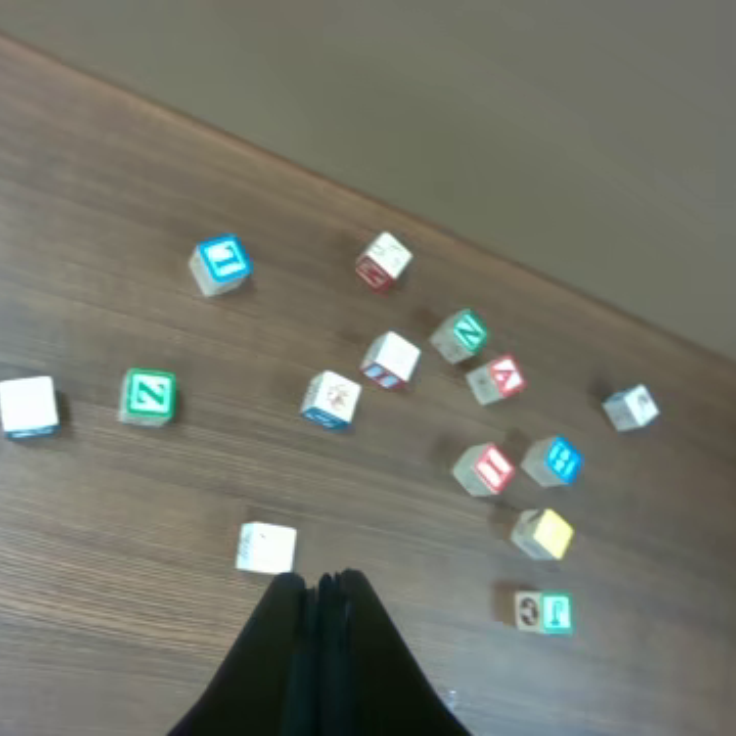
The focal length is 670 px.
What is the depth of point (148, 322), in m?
0.47
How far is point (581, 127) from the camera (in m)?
0.47
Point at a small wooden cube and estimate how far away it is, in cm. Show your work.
Position in the image: (393, 354)
Endpoints: (378, 381), (404, 340)
Span in the image = √((404 - 378)² + (381 - 340)²) = 49 px
Real span ≈ 3.8 cm
Distance = focal length · real span / span in the image = 670 · 3.8 / 49 = 52.0 cm
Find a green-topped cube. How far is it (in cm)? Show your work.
Position in the image: (148, 401)
Endpoints: (120, 394), (175, 401)
Span in the image = √((175 - 120)² + (401 - 394)²) = 55 px
Real span ≈ 3.5 cm
Distance = focal length · real span / span in the image = 670 · 3.5 / 55 = 42.6 cm
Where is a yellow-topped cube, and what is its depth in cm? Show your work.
Position in the image: (542, 532)
Endpoints: (531, 556), (553, 512)
Span in the image = √((553 - 531)² + (556 - 512)²) = 49 px
Real span ≈ 4.0 cm
Distance = focal length · real span / span in the image = 670 · 4.0 / 49 = 54.7 cm
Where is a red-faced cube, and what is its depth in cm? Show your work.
Position in the image: (385, 258)
Endpoints: (365, 281), (401, 245)
Span in the image = √((401 - 365)² + (281 - 245)²) = 51 px
Real span ≈ 4.1 cm
Distance = focal length · real span / span in the image = 670 · 4.1 / 51 = 53.9 cm
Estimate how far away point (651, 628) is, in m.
0.57
